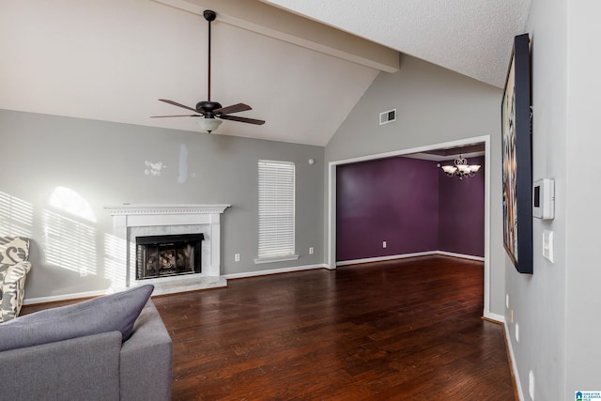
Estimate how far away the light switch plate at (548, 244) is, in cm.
134.0
